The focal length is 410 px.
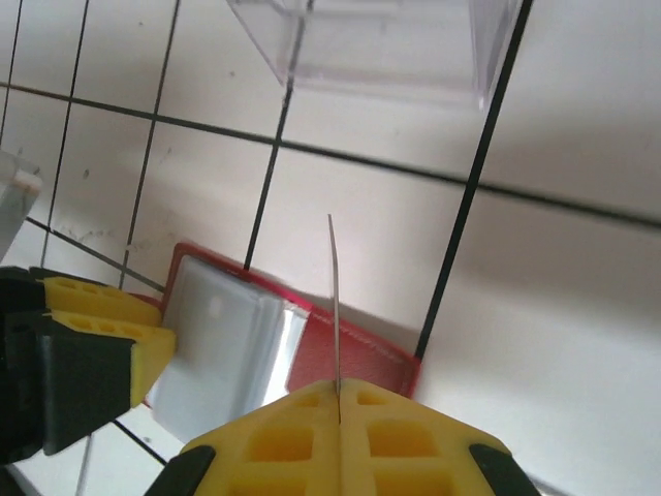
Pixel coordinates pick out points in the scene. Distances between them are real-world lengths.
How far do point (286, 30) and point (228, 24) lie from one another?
0.04 meters

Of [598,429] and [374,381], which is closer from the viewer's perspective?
[598,429]

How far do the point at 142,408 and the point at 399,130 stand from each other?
0.751 ft

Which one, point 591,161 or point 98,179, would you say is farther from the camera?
point 98,179

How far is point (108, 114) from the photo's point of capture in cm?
27.8

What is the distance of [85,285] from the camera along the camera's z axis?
0.22m

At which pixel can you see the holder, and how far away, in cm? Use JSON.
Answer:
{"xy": [356, 357], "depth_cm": 17.9}

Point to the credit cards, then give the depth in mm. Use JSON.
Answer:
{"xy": [227, 336], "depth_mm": 210}

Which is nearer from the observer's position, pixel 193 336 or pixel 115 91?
pixel 193 336

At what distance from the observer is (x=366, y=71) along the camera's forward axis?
18.3cm

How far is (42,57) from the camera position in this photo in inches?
12.65

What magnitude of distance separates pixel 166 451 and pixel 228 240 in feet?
0.45

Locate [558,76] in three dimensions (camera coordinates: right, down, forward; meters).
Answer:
(0.082, -0.063, 0.146)

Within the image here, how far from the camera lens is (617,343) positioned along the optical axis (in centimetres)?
13.6

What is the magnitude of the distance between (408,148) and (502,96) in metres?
0.04

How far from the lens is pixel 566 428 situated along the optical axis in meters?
0.14

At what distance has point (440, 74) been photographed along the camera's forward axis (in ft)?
0.55

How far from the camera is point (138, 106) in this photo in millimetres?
262

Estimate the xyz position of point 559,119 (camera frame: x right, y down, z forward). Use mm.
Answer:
(83, -48, 146)
